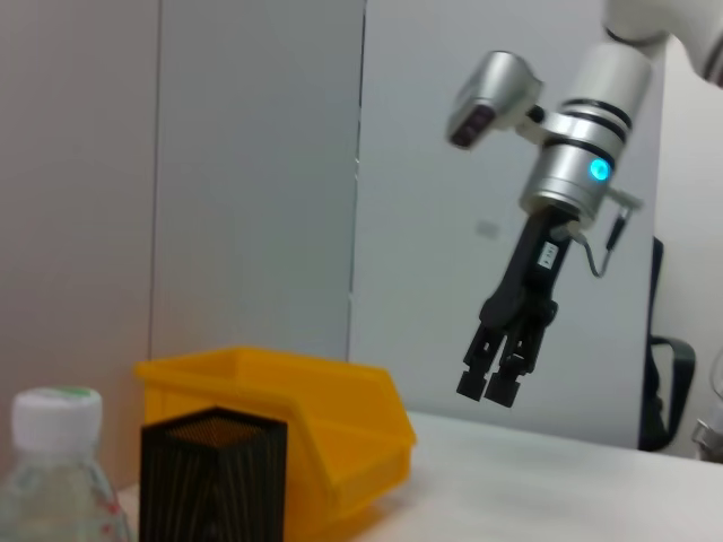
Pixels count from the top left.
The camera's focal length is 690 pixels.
Which is farther out, the surface at (243, 400) or the surface at (183, 23)? Answer: the surface at (183, 23)
In this picture, how far from the camera is the surface at (681, 245)? Answer: approximately 245.2 cm
How far into the scene is the surface at (643, 158), counting from the camera? Answer: approximately 86.7 cm
If you measured from the camera, would the surface at (308, 219) or the surface at (526, 274) be closer? Answer: the surface at (526, 274)
What is the depth value of the surface at (410, 306)? Answer: approximately 97.6 cm
What's the length of the vector from the surface at (410, 306) to the surface at (308, 219)? Answer: approximately 20.1 cm
